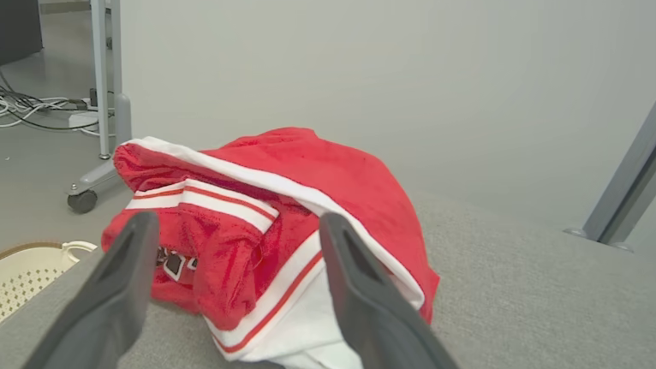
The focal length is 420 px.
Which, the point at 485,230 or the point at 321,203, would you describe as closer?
the point at 321,203

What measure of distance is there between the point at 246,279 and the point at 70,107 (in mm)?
1619

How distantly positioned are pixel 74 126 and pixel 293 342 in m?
1.46

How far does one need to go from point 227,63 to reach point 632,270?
0.73 metres

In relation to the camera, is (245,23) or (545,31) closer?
(545,31)

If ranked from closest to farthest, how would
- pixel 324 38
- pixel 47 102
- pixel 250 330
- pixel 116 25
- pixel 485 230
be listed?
pixel 250 330 → pixel 485 230 → pixel 324 38 → pixel 116 25 → pixel 47 102

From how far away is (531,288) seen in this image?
1.217 feet

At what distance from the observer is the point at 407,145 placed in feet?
2.69

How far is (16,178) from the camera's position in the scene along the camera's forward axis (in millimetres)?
1030

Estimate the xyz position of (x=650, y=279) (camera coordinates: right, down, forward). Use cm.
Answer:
(29.3, 8.8, 43.2)

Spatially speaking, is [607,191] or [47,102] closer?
[607,191]

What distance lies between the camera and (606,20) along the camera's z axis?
0.66 m

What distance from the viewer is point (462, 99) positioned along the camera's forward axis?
0.76 m

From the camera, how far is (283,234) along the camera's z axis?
247mm

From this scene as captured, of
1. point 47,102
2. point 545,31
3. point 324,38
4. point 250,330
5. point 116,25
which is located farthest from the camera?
point 47,102

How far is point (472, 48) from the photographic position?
725mm

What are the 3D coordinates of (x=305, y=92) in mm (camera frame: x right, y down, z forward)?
(-47, -179, 840)

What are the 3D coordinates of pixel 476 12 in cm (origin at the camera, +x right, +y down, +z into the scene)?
(22.4, -26.5, 70.3)

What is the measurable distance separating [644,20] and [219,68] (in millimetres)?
696

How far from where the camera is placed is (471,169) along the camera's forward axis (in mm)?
802

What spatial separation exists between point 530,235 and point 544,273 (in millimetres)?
78

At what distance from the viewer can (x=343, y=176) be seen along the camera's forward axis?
301mm

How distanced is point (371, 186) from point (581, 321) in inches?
7.72
